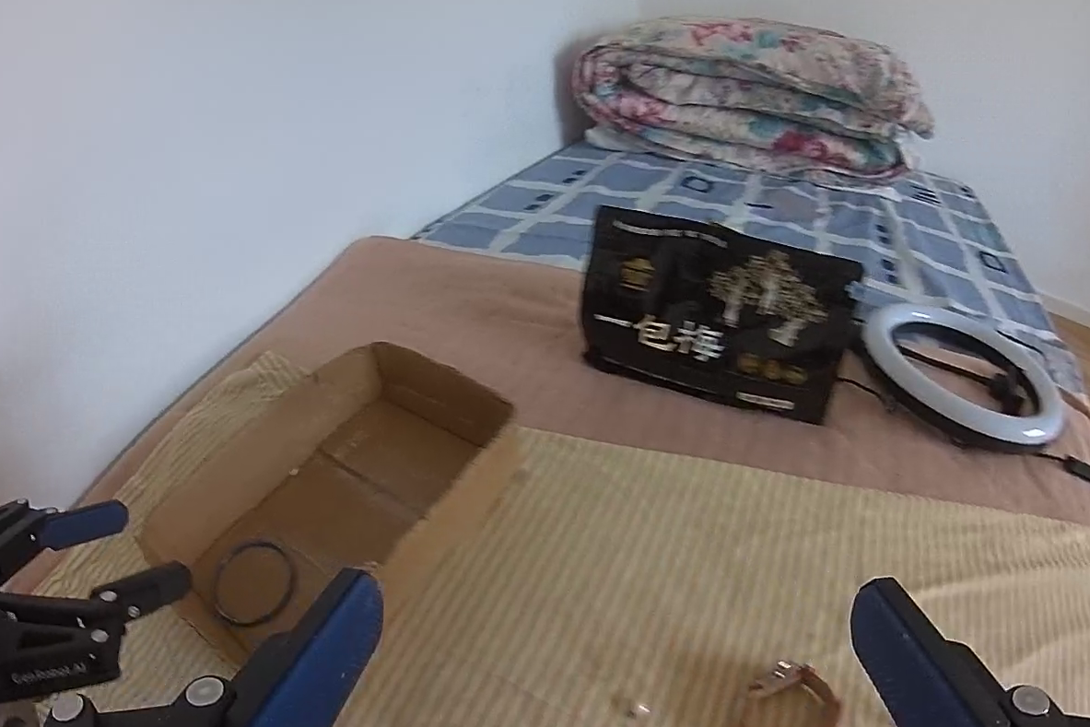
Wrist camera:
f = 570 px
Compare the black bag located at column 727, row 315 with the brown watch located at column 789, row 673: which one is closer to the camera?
The brown watch, by the look of it.

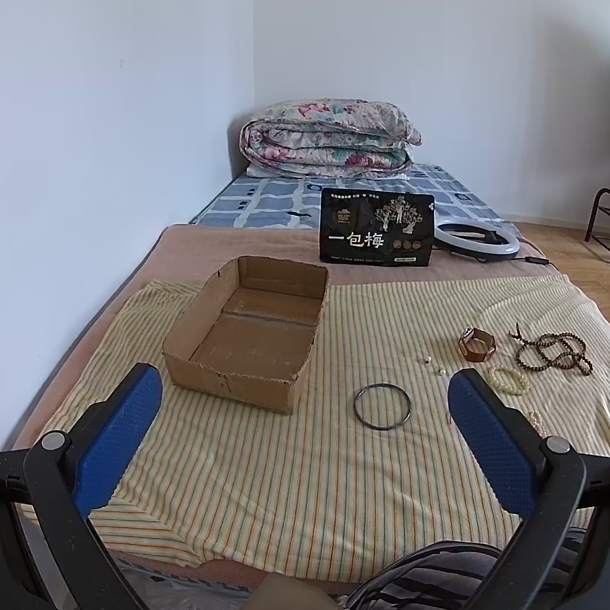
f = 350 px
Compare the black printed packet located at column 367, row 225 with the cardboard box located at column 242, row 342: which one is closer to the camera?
The cardboard box, by the look of it.

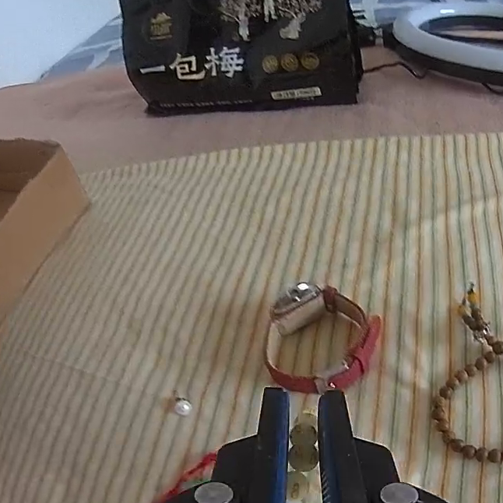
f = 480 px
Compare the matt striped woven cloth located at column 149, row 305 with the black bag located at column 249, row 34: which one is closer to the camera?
The matt striped woven cloth, by the look of it.

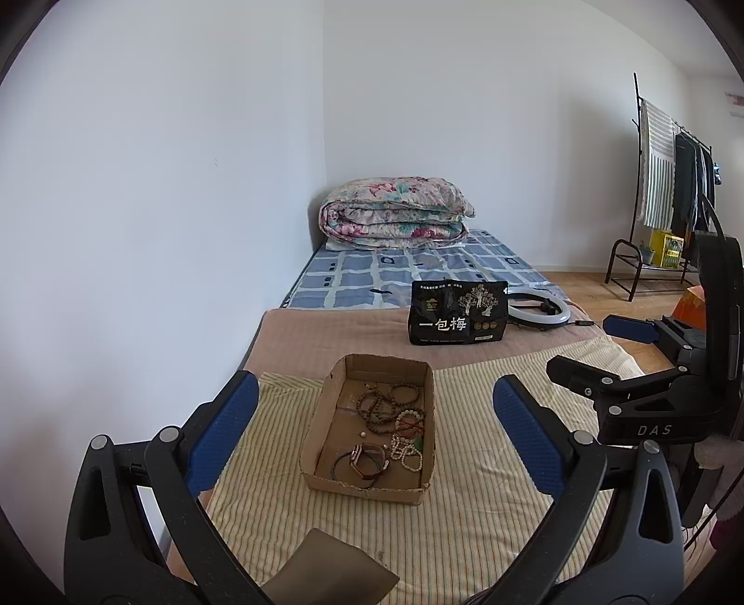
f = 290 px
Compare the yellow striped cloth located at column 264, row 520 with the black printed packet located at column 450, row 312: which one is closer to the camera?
The yellow striped cloth, by the look of it.

